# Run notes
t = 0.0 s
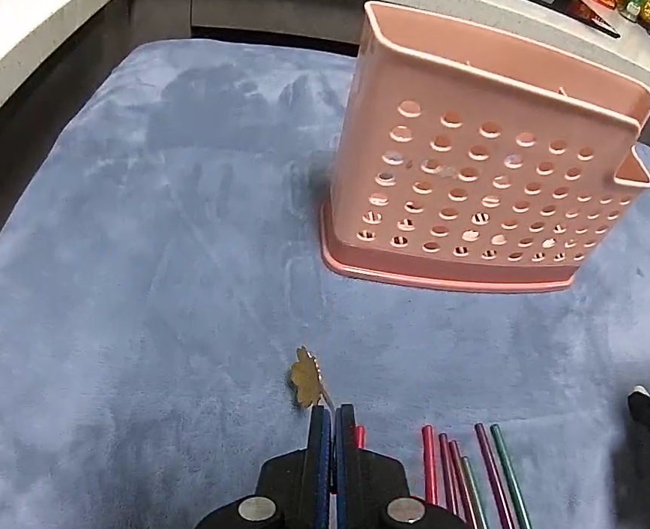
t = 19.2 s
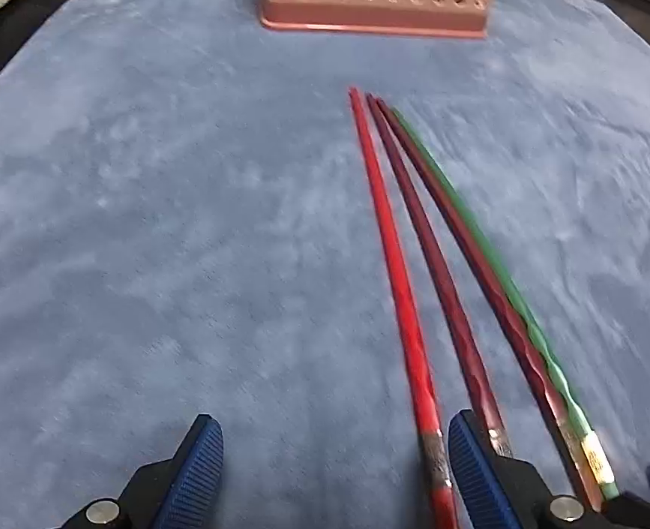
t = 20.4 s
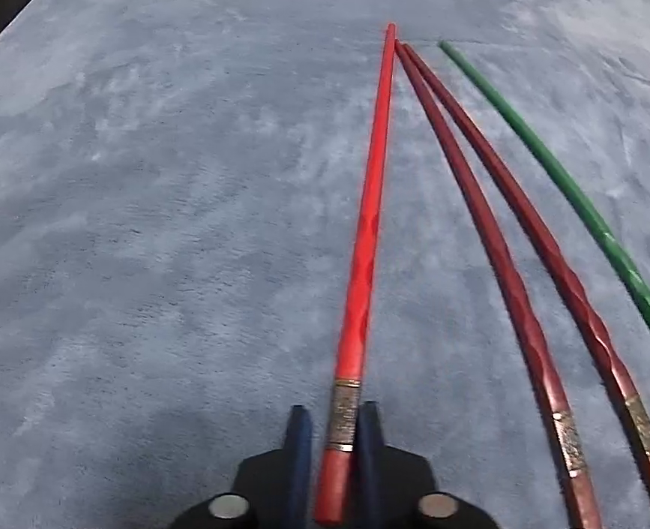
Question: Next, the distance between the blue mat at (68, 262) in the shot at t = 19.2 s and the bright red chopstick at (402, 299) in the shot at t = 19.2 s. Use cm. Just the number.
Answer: 14.4

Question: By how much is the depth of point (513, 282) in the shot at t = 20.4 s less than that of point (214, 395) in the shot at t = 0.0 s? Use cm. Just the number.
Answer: 7.7

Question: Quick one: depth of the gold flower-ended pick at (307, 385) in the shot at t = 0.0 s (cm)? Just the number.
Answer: 22.8

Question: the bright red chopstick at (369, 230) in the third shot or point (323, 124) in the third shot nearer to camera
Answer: bright red chopstick at (369, 230) in the third shot

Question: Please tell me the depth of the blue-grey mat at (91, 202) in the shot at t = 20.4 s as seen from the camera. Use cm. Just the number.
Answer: 16.2

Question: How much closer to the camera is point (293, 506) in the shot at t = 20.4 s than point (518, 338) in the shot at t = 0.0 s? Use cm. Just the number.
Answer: 19.1

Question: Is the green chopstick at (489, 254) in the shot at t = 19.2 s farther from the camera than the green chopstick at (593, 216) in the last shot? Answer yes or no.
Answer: Yes

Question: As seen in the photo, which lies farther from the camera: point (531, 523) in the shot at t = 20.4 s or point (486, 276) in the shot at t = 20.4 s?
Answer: point (486, 276) in the shot at t = 20.4 s

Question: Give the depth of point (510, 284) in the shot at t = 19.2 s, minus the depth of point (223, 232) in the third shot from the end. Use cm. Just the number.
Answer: -9.7

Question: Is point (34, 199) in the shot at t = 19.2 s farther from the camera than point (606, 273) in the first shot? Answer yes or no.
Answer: No

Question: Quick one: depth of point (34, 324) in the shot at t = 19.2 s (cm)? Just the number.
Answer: 16.3

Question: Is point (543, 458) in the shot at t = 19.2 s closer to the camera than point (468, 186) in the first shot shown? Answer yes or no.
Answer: Yes

